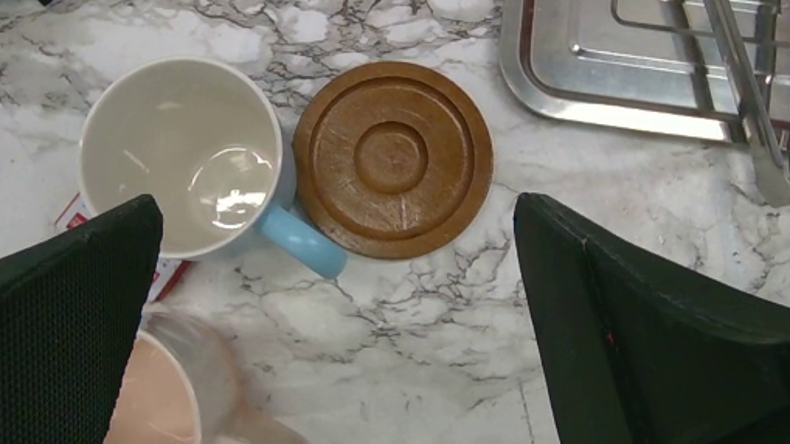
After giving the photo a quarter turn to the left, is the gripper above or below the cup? above
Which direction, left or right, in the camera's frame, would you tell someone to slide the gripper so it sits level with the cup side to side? left
